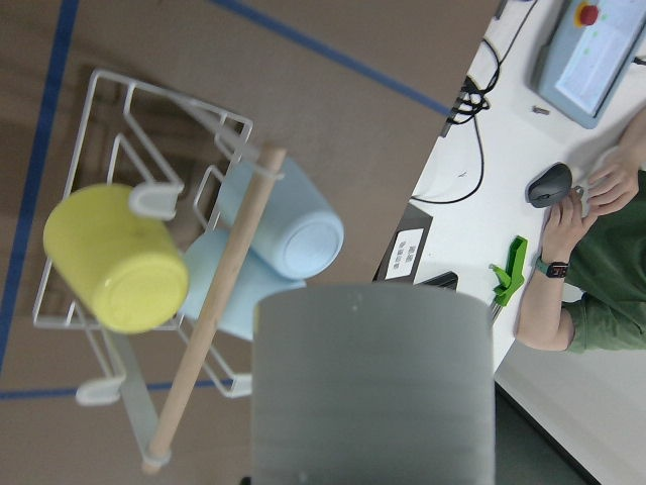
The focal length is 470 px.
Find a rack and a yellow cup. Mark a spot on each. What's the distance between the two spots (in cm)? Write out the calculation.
Rack: pixel (153, 199), depth ≈ 24.8 cm
Yellow cup: pixel (117, 258), depth ≈ 26.0 cm
Gap in the image plane ≈ 4.0 cm
Depth gap = 26.0 − 24.8 = 1.2 cm
Straight-line distance = √(gap in the image plane² + depth gap²) = √(4.0² + 1.2²) = 4.2 cm
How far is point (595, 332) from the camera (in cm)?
109.6
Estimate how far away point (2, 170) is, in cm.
34.5
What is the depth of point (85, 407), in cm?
48.0
